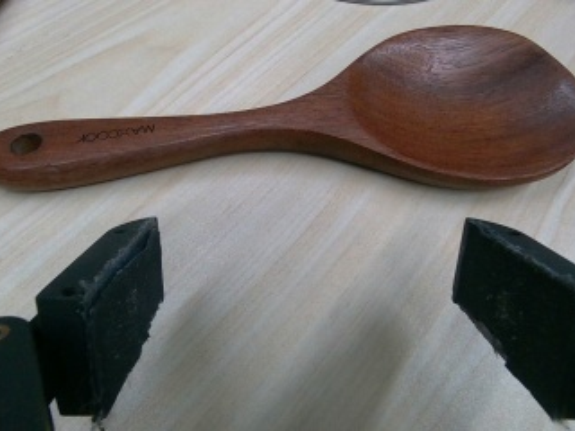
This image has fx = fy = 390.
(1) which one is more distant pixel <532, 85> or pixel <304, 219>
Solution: pixel <532, 85>
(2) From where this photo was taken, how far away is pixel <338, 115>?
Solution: 13.7 centimetres
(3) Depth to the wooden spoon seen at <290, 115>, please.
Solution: 13.6 centimetres
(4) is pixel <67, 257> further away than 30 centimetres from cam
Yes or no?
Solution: no
